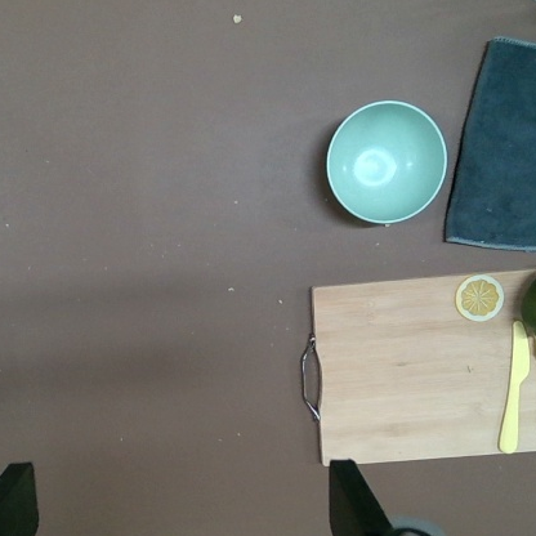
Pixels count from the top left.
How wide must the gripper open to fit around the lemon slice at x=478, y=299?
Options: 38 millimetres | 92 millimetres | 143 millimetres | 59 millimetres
59 millimetres
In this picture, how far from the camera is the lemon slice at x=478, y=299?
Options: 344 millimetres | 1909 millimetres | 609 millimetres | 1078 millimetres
609 millimetres
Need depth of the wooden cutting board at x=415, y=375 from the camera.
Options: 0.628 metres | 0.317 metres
0.628 metres
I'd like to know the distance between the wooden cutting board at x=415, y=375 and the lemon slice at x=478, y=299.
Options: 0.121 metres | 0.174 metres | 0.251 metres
0.121 metres
